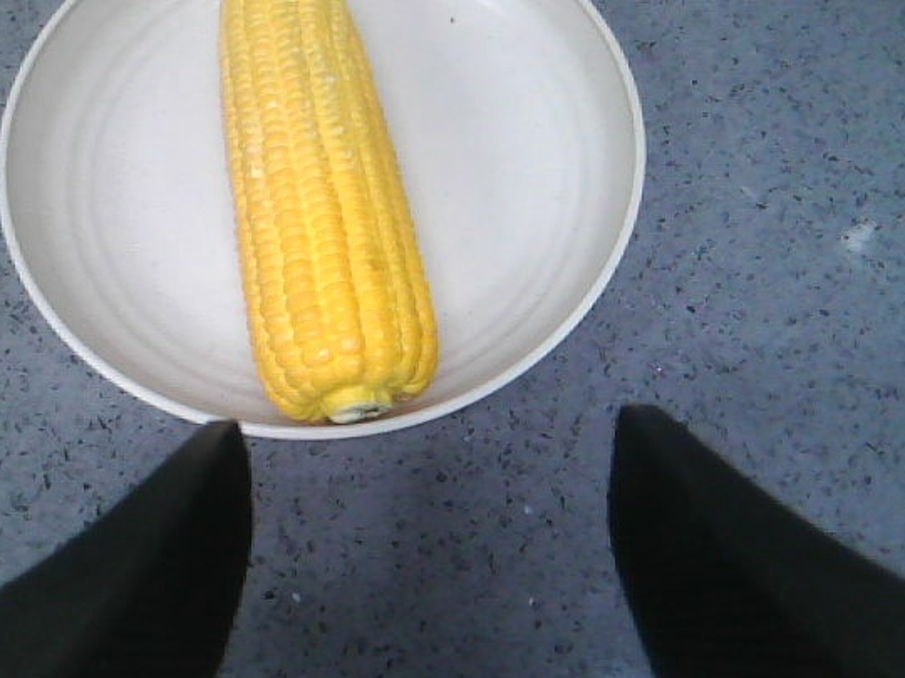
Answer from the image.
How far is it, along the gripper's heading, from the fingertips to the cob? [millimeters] 80
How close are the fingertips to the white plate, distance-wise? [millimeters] 187
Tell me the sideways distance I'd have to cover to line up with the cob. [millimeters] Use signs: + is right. -20
